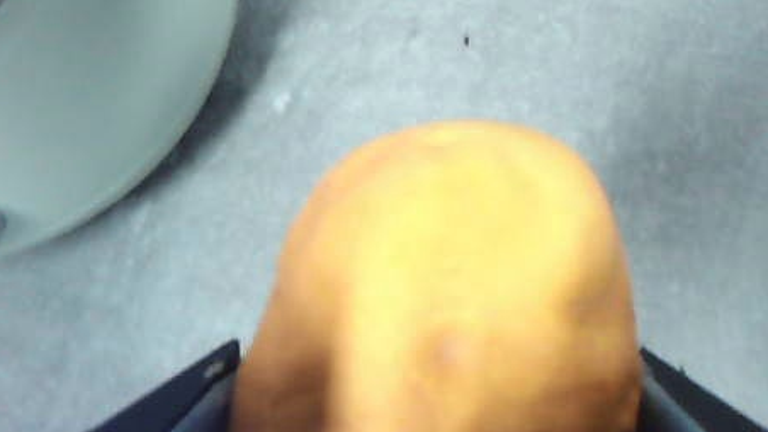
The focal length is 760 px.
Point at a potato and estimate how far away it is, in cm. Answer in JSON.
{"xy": [435, 369], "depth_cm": 9.7}
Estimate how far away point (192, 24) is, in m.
0.296
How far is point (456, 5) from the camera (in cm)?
34.3
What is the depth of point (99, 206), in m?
0.314
